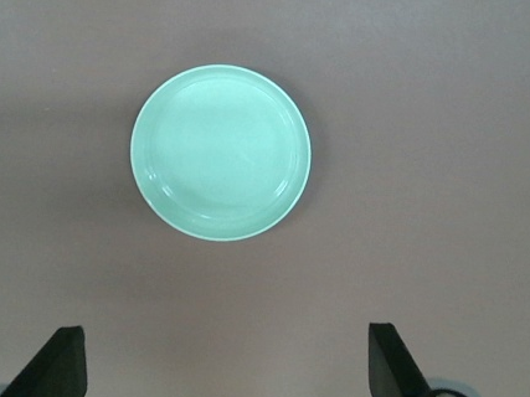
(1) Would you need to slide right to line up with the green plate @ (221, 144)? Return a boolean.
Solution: false
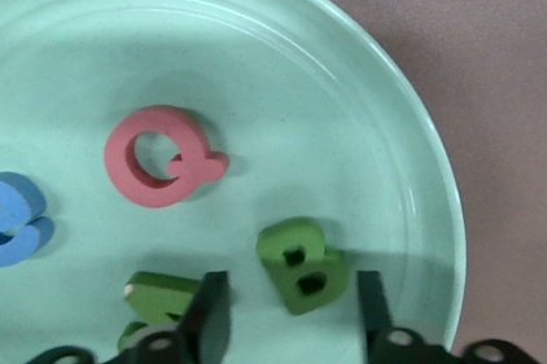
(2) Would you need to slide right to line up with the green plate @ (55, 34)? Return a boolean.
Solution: false
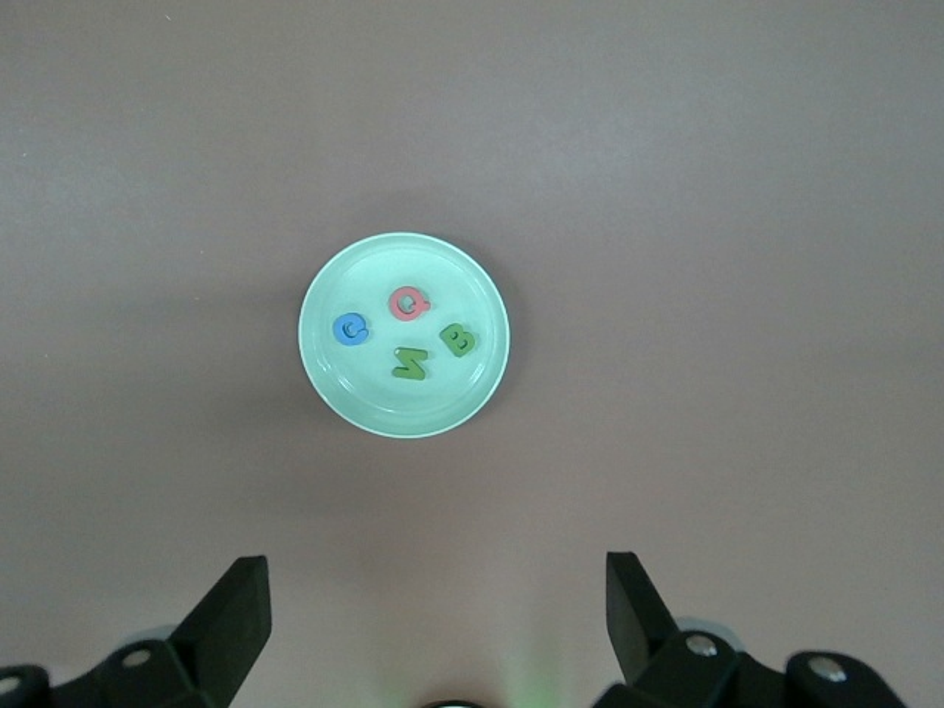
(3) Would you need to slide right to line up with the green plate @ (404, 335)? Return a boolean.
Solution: false
